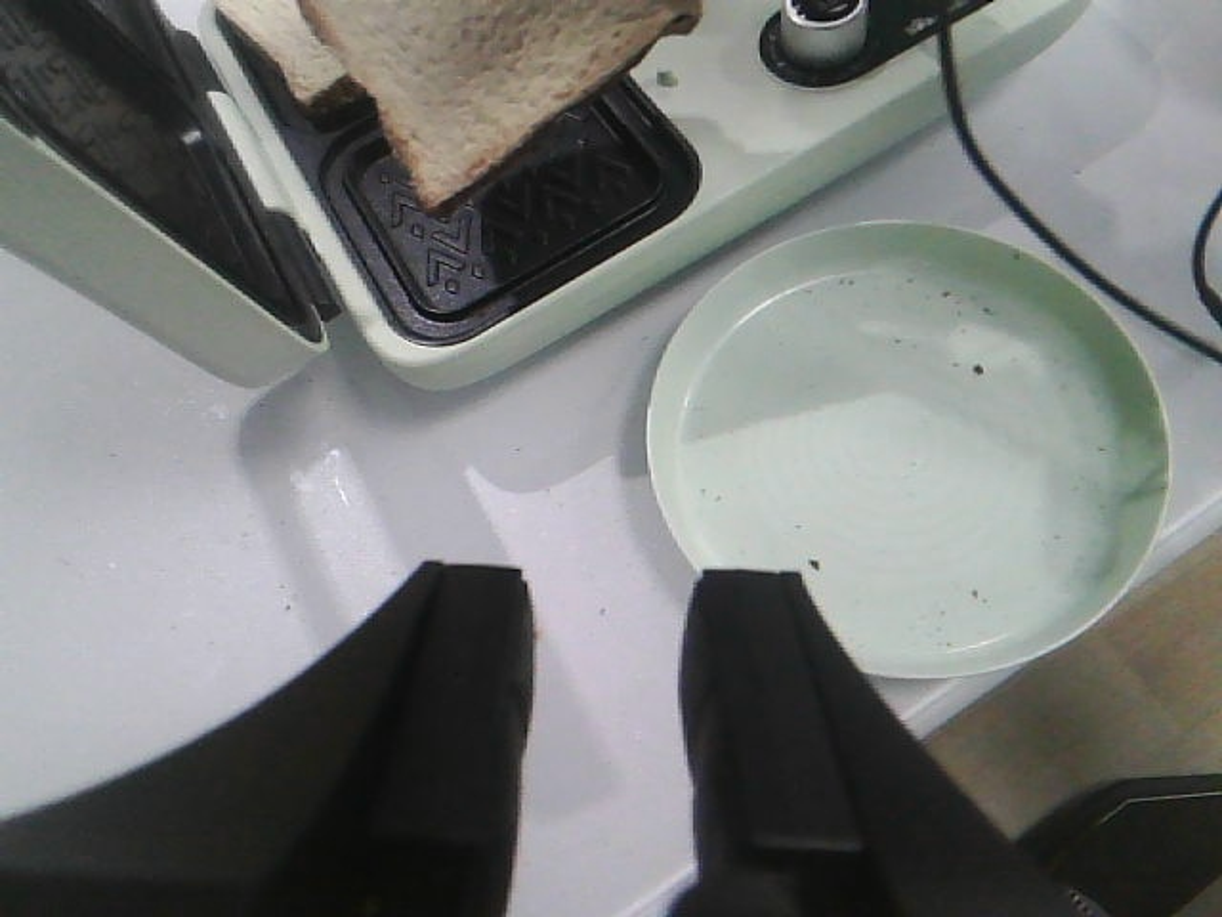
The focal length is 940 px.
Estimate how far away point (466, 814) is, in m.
0.07
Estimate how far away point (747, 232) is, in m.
0.42
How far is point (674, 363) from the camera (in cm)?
38.0
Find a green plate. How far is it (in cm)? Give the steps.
Pixel: (915, 440)
Opposite edges: (692, 310), (1137, 574)
Span in pixels = √((1137 − 692)² + (574 − 310)²) = 517 px
True span ≈ 18.5 cm
Distance = focal length × true span / span in pixels = 940 × 18.5 / 517 = 33.6 cm
